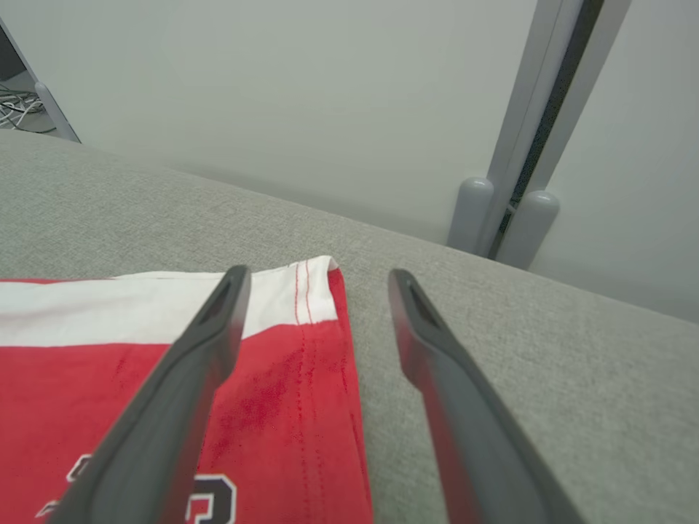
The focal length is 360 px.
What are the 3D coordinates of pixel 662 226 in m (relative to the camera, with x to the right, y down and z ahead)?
(0.321, -0.036, 0.379)

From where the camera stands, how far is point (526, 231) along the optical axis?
0.449m

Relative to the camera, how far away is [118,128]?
2.131ft

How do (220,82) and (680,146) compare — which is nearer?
(680,146)

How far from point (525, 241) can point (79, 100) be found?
81.4 cm

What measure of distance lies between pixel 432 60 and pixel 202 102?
1.133 ft

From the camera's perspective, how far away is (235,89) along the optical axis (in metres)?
0.474

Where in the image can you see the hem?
[311,341]

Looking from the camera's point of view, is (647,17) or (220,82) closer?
(647,17)

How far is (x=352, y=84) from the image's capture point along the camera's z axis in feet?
1.327

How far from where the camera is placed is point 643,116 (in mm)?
321

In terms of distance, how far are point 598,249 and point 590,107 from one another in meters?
0.170

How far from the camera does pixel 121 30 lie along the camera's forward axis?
1.585 feet

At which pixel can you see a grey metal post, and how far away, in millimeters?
(513, 145), 388 millimeters

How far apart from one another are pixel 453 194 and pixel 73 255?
0.395m

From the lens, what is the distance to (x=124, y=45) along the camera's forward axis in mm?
502

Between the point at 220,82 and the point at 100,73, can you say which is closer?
the point at 220,82

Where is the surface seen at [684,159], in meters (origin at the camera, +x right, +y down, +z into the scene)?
(0.302, -0.092, 0.330)

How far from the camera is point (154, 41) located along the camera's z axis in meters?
0.475
